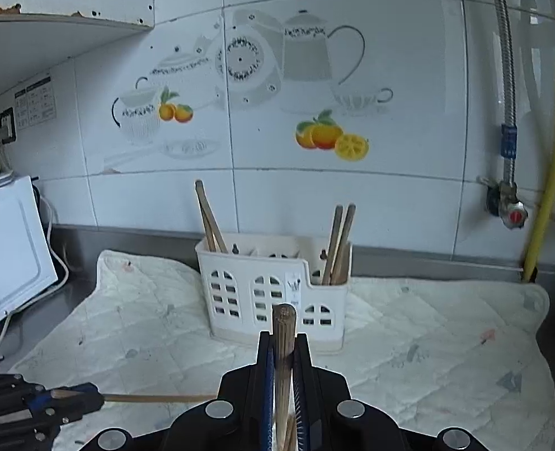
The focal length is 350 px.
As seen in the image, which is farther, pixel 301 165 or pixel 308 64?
pixel 301 165

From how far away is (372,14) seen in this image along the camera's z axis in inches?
14.74

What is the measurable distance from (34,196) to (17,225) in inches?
2.97

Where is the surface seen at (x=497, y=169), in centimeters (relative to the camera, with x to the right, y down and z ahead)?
(29.2, -8.2, 38.9)

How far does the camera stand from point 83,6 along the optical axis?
1.056ft

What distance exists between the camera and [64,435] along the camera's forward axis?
0.29 metres

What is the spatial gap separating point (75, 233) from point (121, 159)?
0.748 ft

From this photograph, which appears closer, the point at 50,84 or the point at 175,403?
the point at 175,403

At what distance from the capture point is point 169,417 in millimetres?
336

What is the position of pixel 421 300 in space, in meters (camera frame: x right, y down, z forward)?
(0.202, 0.102, 0.445)

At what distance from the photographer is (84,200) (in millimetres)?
639

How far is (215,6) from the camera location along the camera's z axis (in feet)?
1.41

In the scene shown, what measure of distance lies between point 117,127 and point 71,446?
1.660ft

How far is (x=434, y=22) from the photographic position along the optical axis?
353mm

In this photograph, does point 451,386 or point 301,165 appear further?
point 301,165

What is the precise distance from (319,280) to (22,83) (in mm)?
784

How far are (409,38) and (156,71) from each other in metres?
0.38

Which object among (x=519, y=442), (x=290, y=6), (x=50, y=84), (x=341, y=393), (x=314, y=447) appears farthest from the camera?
(x=50, y=84)

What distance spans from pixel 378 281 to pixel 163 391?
1.060 ft

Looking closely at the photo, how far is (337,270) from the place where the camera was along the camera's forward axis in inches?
15.81

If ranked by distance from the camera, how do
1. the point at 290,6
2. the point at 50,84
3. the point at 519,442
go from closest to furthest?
the point at 519,442 → the point at 290,6 → the point at 50,84

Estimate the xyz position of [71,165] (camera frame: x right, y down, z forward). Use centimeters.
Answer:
(-42.7, -13.3, 61.9)

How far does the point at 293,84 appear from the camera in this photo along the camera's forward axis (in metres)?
0.44
